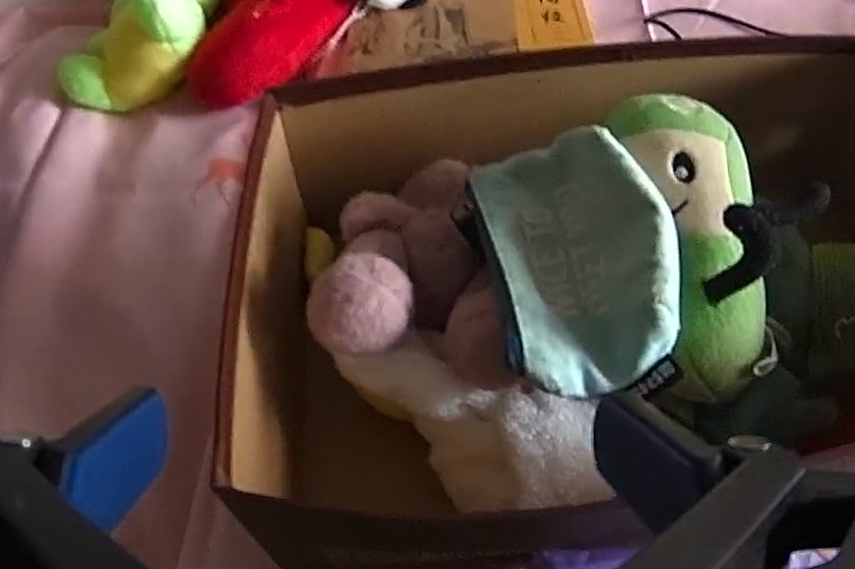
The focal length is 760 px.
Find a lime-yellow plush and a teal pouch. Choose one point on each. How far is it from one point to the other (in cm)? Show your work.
Lime-yellow plush: at (131, 65), depth ≈ 53.5 cm
Teal pouch: at (576, 231), depth ≈ 28.0 cm
Gap in the image plane ≈ 28.7 cm
Depth gap = 53.5 − 28.0 = 25.5 cm
Distance = √(gap in the image plane² + depth gap²) = √(28.7² + 25.5²) = 38.4 cm
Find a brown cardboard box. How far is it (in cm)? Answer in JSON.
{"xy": [328, 469], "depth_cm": 33.9}
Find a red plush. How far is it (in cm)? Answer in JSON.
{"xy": [284, 10], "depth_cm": 53.2}
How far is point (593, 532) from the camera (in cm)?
22.1
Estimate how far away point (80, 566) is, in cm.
6.6
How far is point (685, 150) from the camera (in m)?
0.288
